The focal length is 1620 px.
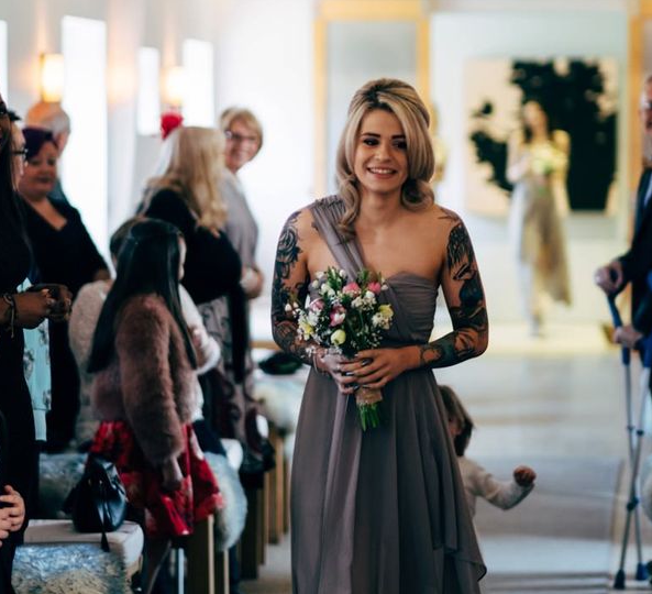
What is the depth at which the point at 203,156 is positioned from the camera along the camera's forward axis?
270 inches

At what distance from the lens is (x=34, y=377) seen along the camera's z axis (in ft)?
15.9

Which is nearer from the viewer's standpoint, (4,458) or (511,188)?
(4,458)

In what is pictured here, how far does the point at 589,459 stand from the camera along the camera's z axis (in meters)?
10.2

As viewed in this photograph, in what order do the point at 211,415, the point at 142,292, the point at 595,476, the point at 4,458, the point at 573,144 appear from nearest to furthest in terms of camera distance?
the point at 4,458 < the point at 142,292 < the point at 211,415 < the point at 595,476 < the point at 573,144

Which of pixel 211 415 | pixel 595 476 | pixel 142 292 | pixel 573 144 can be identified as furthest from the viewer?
pixel 573 144

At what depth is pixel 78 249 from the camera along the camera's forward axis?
6.75m

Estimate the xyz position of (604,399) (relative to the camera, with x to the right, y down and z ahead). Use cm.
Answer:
(222, 82, 1287)

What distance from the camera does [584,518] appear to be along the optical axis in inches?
337

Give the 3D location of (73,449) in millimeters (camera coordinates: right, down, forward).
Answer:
(-974, 587, 6268)

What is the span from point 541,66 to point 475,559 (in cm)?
1442

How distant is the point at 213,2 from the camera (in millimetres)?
17422

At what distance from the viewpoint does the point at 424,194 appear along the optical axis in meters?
4.48

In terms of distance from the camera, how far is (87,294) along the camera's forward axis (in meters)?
6.05

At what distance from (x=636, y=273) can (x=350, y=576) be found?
3.20m

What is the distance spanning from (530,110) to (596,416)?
692 centimetres

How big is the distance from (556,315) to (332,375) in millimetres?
14326

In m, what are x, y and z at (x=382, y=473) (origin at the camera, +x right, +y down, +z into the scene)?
(0.15, 0.48, 4.39)

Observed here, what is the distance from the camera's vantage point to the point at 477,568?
4.47 meters

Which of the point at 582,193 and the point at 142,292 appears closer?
the point at 142,292

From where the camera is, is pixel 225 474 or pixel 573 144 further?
pixel 573 144

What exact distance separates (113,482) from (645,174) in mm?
3585

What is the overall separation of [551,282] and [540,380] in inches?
156
